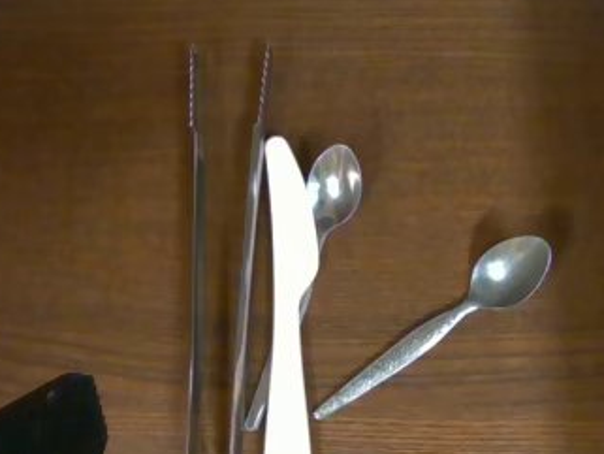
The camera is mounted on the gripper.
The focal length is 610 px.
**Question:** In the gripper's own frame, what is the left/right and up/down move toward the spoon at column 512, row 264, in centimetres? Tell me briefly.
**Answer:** Shift 5.4 cm to the right and 8.1 cm down.

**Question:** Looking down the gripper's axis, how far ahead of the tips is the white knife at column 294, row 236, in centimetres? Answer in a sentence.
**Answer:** Measured along the approach axis, the fingertips are short of the white knife at column 294, row 236 by 18.8 cm.

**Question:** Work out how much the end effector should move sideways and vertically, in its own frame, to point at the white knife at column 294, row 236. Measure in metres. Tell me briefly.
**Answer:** You'd move 0.049 m to the left and 0.081 m down.

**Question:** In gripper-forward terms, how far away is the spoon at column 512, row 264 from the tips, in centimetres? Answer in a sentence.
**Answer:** Counting only the direction the gripper points, the spoon at column 512, row 264 is ahead of the jaw tips by 16.4 cm.

